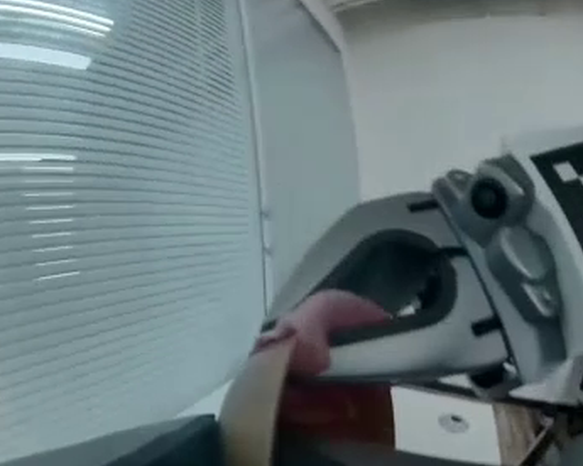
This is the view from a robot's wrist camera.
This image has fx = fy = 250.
[request] Give an estimate of the distance between the spot at pixel (x=4, y=426) and the spot at pixel (x=333, y=73). Use millimetres.
[reply] 1723 mm
[request] What's the 3D distance the cloth at (x=333, y=321) to the spot at pixel (x=408, y=152), in millimetres?
[reply] 1518 mm
